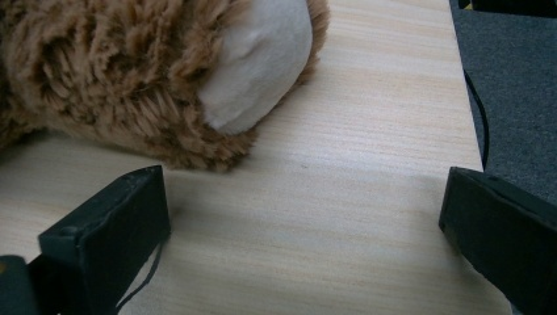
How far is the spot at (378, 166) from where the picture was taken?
10.7 cm
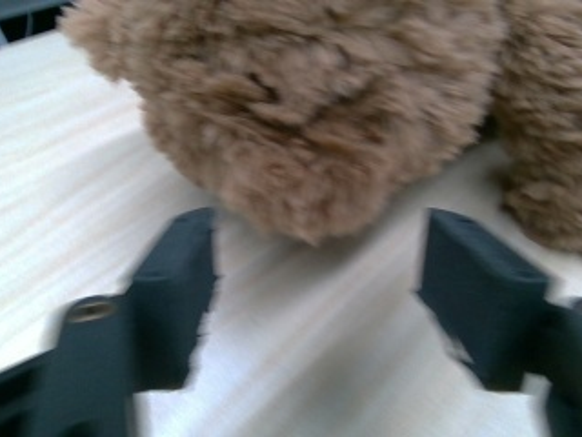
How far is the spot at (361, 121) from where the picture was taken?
10.5 cm
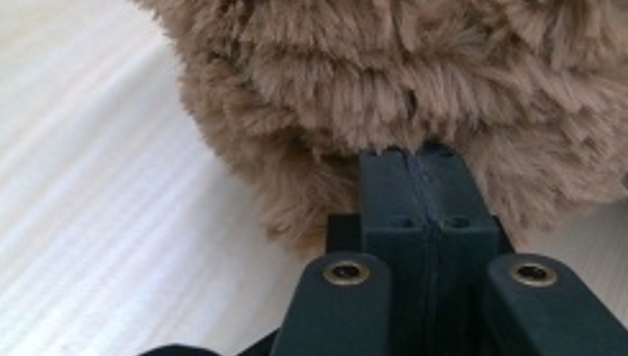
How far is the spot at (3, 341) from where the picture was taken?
18.3 cm
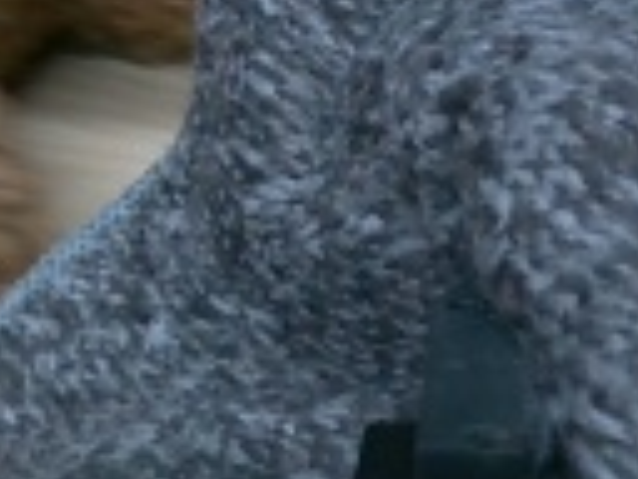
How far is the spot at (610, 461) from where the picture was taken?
7.9 cm
